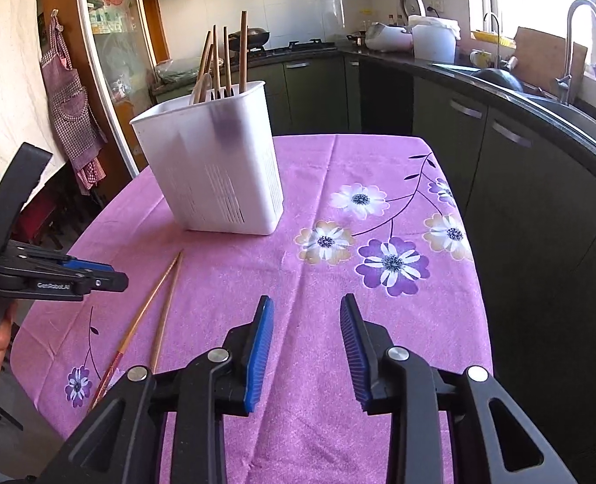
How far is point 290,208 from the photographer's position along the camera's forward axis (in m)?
0.332

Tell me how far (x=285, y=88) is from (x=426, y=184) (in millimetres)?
1560

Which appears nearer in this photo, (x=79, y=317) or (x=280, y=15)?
(x=79, y=317)

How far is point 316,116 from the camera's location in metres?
1.731

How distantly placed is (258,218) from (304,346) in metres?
0.142

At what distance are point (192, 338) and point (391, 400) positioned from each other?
0.198 meters

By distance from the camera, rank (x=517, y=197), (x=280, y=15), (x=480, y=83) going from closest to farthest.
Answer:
(x=517, y=197) → (x=480, y=83) → (x=280, y=15)

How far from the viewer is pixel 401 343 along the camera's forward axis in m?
0.189

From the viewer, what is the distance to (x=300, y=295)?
0.237 m

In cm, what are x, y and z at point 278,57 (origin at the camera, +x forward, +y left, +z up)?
(140.9, 13.0, 116.7)

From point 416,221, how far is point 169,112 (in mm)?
281

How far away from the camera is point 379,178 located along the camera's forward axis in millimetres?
357

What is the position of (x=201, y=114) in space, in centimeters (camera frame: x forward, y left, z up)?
(20.2, 8.3, 10.9)

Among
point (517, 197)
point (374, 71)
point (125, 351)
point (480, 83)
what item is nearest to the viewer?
point (125, 351)

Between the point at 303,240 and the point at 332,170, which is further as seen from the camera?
the point at 332,170

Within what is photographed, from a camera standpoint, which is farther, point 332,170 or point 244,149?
point 332,170

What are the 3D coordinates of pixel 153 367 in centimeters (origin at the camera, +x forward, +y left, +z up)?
(19.6, 12.9, -11.2)

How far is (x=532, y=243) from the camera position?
1.480 ft

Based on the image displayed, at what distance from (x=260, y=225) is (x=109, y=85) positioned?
55.07 inches

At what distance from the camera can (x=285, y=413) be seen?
0.534 ft

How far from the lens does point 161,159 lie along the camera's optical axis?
0.250 meters

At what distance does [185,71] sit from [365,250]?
6.021 ft

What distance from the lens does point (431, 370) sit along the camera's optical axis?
0.071 metres
